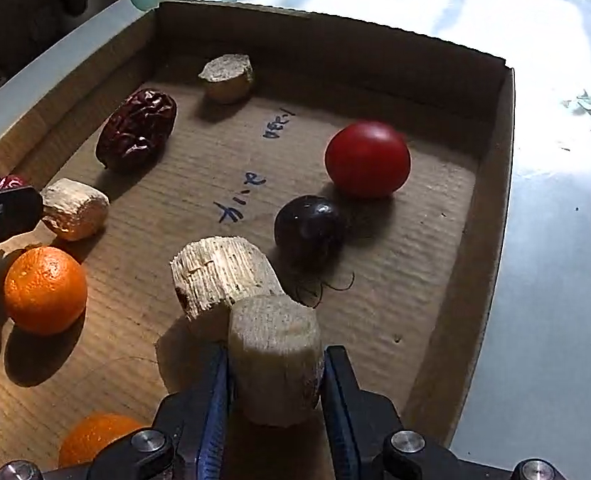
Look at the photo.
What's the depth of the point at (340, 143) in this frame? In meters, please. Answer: around 0.157 meters
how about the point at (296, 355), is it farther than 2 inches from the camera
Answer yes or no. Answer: yes
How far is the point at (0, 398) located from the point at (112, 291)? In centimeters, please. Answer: around 6.3 centimeters
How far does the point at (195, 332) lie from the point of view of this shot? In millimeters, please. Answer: around 122 millimeters
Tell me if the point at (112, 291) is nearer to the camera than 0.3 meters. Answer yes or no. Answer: yes
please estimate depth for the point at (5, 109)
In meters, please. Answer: around 0.209 meters
